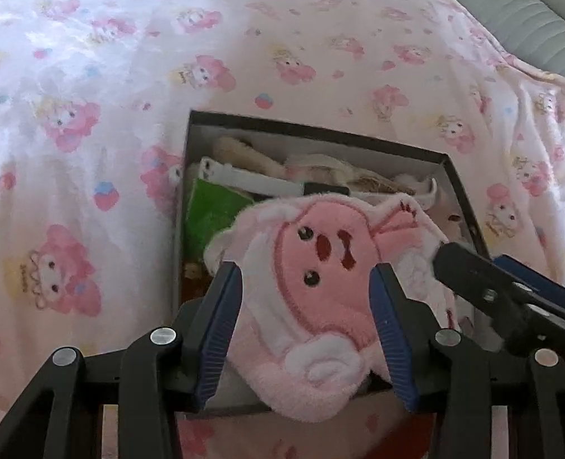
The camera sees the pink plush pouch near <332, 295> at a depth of 22.3cm.
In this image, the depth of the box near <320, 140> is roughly 32.8cm.
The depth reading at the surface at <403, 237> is 24.4cm.
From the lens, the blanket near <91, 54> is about 41.1cm away.
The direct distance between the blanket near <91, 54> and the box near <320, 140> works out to 37.8cm.
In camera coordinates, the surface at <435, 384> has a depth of 6.8cm.
